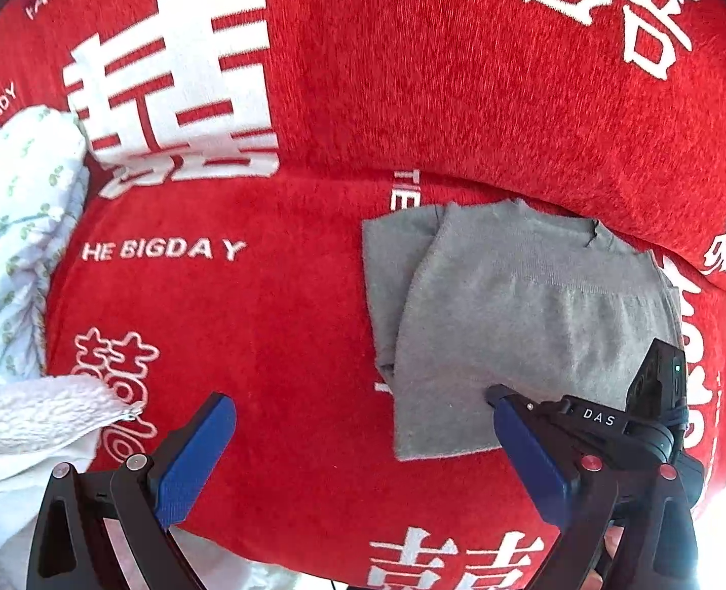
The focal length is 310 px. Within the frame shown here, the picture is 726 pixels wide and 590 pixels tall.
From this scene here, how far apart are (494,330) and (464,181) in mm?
194

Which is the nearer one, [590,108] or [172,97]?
[590,108]

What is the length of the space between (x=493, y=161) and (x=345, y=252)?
191mm

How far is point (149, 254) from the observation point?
33.3cm

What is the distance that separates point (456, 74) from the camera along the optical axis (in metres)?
0.216

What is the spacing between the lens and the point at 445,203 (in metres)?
0.342

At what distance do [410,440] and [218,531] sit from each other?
241mm

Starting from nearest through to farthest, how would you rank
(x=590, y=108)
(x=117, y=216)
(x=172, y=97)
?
(x=590, y=108)
(x=172, y=97)
(x=117, y=216)

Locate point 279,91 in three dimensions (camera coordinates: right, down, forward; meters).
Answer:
(-0.091, -0.226, 0.283)

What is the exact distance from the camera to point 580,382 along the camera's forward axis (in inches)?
10.08

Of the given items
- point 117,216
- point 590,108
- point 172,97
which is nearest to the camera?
point 590,108

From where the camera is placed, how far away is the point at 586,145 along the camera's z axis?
0.726 feet

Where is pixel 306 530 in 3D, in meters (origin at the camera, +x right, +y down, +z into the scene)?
(-0.057, 0.237, 0.244)

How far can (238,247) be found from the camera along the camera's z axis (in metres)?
0.346

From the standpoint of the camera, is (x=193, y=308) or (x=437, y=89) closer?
(x=437, y=89)

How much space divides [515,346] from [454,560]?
0.237m

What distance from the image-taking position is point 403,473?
9.99 inches

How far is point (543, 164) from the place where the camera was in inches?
10.44

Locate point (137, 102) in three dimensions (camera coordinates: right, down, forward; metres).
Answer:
(-0.279, -0.243, 0.254)

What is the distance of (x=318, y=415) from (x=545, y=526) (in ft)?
0.912

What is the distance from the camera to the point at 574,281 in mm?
295

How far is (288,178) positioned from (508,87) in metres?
0.280

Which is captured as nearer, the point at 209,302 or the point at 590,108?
the point at 590,108
